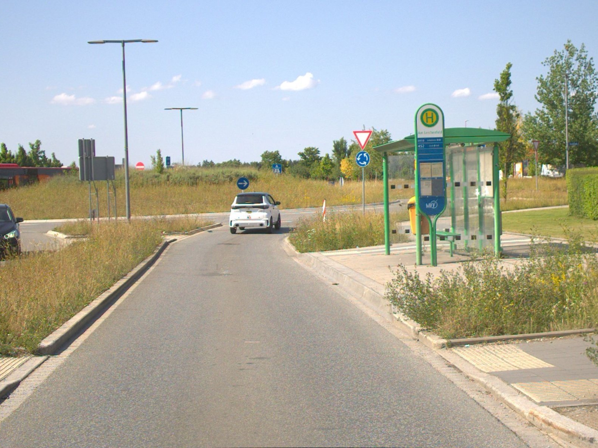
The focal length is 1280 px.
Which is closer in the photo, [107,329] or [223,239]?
[107,329]

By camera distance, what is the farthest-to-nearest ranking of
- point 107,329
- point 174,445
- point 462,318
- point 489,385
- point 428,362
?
point 107,329, point 462,318, point 428,362, point 489,385, point 174,445

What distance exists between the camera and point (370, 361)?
12.1 metres

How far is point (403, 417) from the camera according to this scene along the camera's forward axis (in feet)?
29.5

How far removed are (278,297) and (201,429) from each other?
11.4 m

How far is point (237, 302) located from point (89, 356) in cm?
668

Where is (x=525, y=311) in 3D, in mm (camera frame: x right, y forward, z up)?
(2307, 13009, -880)

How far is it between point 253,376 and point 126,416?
218cm

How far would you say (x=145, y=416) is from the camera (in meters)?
9.09

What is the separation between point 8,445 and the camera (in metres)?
8.12

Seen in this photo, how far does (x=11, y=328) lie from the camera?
12991mm

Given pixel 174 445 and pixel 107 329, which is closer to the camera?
pixel 174 445

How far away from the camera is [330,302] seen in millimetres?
19077

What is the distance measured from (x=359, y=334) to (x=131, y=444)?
6649 millimetres

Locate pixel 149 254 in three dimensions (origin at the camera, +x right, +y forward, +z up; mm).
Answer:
(-3446, 29616, -708)

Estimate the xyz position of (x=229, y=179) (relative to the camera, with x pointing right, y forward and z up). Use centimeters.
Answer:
(-356, 6583, 226)

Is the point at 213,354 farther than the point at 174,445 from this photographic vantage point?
Yes

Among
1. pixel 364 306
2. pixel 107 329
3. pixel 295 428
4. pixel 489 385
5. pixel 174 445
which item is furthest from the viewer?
pixel 364 306

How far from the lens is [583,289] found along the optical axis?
13.8 m

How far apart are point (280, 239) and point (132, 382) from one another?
3149 centimetres

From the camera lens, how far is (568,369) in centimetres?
1078

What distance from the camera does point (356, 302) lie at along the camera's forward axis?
1901cm

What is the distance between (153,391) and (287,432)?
2177mm
